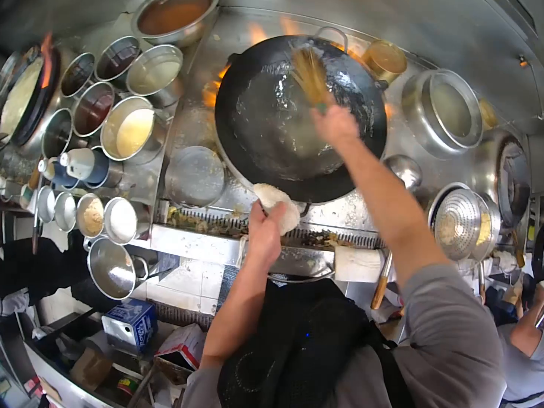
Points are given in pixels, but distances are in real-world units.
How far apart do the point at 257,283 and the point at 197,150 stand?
454 millimetres

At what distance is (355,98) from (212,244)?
574 millimetres

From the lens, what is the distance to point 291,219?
459 millimetres

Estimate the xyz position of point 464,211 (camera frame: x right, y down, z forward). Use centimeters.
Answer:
(68.2, 3.2, 60.4)

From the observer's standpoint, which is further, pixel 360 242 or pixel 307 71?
pixel 360 242

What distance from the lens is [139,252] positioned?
89.8cm

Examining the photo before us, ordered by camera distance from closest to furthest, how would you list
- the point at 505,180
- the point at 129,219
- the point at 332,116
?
1. the point at 332,116
2. the point at 129,219
3. the point at 505,180

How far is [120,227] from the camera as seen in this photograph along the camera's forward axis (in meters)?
0.525

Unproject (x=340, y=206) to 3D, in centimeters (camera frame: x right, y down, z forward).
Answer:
(22.0, 0.8, 71.6)

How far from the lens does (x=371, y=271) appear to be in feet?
2.018

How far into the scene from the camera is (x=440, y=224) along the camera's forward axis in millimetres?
630

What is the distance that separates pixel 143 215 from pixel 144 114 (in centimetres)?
31.3

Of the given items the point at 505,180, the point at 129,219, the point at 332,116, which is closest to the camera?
the point at 332,116

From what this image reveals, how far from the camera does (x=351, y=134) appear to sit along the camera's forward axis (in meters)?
0.422

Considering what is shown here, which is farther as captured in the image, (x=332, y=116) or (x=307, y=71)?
(x=307, y=71)

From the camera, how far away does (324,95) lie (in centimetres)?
51.0

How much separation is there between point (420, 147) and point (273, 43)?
0.661m

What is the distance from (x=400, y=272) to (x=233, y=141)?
1.445ft

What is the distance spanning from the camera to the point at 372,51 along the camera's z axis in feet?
1.940

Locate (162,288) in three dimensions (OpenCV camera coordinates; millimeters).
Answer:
(-725, 554, 1313)

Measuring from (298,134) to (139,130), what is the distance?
0.481 m

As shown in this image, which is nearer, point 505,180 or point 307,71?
point 307,71

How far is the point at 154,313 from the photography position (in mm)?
1330
